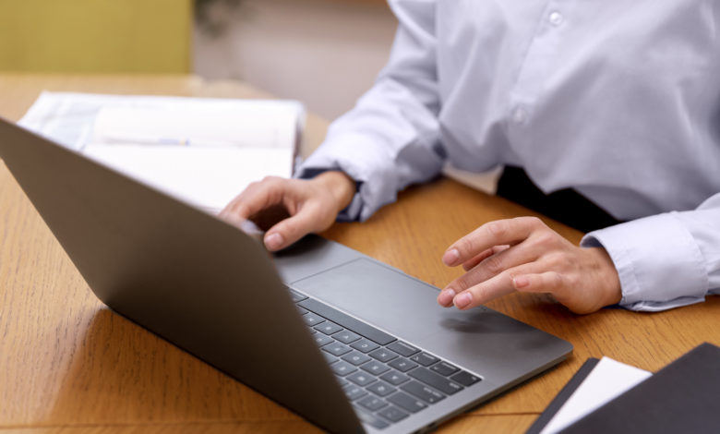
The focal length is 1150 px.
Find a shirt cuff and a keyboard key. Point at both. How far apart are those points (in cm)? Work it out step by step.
Shirt cuff: pixel (654, 262), depth ~ 95.3 cm
Keyboard key: pixel (348, 321), depth ~ 88.0 cm
Difference across the image ~ 25.6 cm
Depth difference = 95.3 - 88.0 = 7.3 cm
Straight-line distance = sqrt(difference across the image**2 + depth difference**2) = sqrt(25.6**2 + 7.3**2) = 26.6 cm
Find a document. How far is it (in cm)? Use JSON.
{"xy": [176, 139], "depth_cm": 126.0}
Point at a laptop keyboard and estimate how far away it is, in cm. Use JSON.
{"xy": [378, 367], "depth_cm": 81.5}
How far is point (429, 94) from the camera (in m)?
1.306
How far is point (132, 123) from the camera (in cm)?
127.3
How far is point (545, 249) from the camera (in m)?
0.933
